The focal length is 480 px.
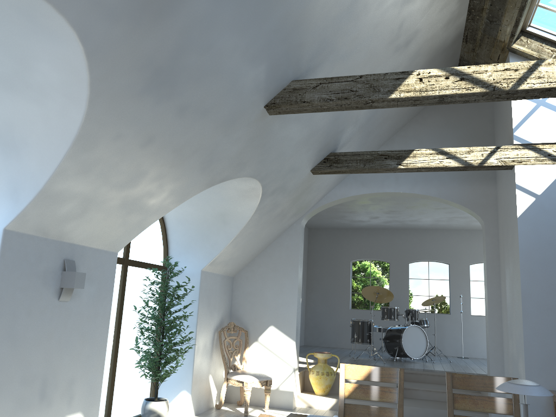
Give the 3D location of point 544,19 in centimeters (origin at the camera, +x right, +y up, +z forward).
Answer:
(295, 208, 532)

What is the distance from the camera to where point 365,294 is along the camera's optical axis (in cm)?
948

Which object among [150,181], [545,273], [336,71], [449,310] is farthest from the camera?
[449,310]

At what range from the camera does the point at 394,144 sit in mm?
7135

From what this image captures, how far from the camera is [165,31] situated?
2.86 metres

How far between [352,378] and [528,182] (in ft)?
10.6

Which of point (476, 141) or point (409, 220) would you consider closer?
point (476, 141)

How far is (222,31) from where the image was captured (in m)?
3.17

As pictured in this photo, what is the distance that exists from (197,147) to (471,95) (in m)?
2.24

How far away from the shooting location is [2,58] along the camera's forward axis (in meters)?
2.74

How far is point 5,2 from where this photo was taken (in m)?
2.28

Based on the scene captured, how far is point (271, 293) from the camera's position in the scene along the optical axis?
716 centimetres

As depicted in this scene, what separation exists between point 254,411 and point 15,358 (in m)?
3.90

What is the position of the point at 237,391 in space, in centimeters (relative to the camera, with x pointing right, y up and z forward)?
(-60, -266, 700)

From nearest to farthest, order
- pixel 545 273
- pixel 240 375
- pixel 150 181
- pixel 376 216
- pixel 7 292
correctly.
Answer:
pixel 7 292 < pixel 150 181 < pixel 545 273 < pixel 240 375 < pixel 376 216

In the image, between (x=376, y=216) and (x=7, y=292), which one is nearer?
(x=7, y=292)

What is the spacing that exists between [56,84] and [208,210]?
335 centimetres

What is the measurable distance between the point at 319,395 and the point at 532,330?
323 centimetres

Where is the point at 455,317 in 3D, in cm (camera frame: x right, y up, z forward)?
(411, -252, 1117)

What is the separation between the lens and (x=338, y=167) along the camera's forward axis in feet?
19.6

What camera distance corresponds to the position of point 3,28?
2.50m

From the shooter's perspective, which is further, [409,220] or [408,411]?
[409,220]

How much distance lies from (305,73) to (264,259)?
12.1 ft
